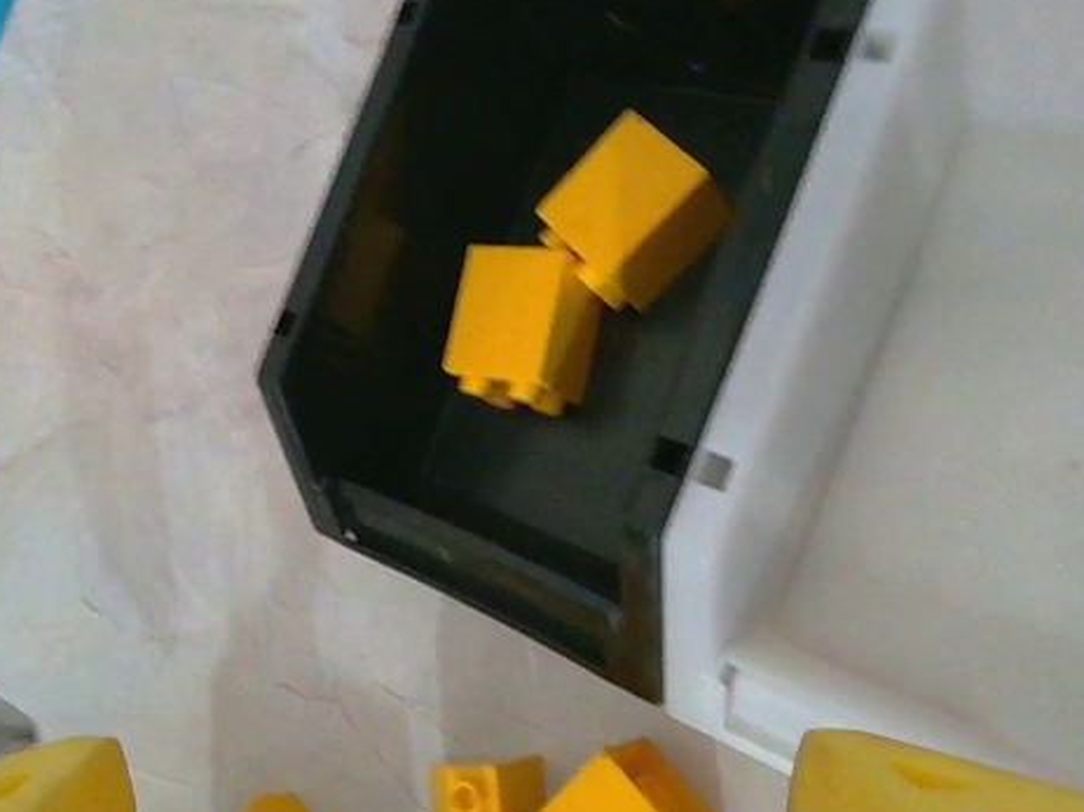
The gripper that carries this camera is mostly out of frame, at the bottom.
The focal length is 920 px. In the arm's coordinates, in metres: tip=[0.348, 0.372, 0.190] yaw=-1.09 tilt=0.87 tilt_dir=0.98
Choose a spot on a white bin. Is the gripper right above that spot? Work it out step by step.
White bin: pixel (1017, 410)
Spot straight below the gripper: (752, 732)
Offset right in the image ≈ 0.063 m
Offset up in the image ≈ 0.073 m
Image right, in the arm's axes = (cos(yaw), sin(yaw)) = (cos(-1.09), sin(-1.09)) = (0.462, -0.887)
Image up, in the arm's axes = (-sin(yaw), cos(yaw)) = (0.887, 0.462)
Move = offset right * image right + offset up * image up = 0.063 * (0.462, -0.887) + 0.073 * (0.887, 0.462) = (0.094, -0.022) m
Target = tip + move = (0.348, 0.372) + (0.094, -0.022) = (0.442, 0.350) m
Distance to move = sqrt(0.094^2 + (-0.022)^2) = 0.097 m
Lined up (within 0.02 m)? 0.097 >= 0.02, so no
